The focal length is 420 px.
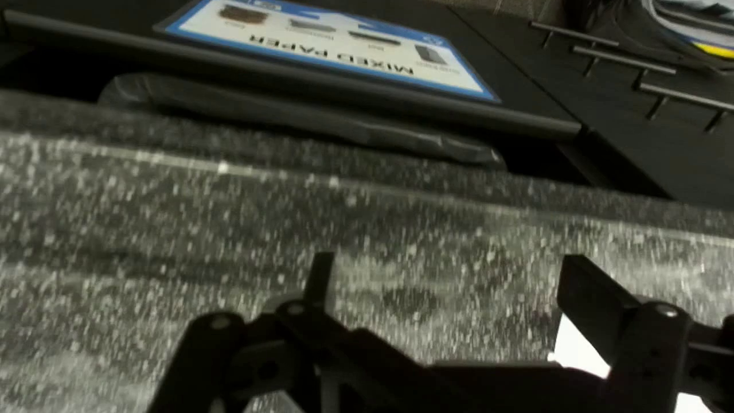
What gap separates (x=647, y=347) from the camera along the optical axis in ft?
0.302

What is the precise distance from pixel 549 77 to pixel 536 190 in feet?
1.081

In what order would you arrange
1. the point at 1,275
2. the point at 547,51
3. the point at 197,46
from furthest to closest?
1. the point at 547,51
2. the point at 197,46
3. the point at 1,275

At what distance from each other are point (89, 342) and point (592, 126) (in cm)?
40.7

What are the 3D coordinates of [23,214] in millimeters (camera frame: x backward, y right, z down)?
(-176, -144, 2)

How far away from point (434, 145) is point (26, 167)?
298 mm

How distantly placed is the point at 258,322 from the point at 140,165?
0.300ft

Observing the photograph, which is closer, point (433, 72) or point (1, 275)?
point (1, 275)

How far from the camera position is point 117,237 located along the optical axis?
187 millimetres

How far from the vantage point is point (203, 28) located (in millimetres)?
350

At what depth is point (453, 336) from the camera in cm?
24.9

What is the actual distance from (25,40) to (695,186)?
0.497 metres

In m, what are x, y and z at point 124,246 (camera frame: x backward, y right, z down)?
(-0.191, -0.111, 0.017)

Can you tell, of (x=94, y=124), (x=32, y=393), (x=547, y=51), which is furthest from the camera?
(x=547, y=51)

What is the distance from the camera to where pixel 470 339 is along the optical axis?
0.830 feet

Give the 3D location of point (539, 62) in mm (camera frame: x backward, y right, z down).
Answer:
(-546, 221, -191)

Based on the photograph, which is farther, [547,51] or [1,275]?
[547,51]

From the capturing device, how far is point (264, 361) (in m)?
0.112

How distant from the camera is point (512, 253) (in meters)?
0.213

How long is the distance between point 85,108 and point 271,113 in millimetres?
190

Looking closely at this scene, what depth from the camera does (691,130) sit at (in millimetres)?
431

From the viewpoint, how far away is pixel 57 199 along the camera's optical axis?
0.173 metres

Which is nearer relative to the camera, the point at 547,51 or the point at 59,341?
the point at 59,341
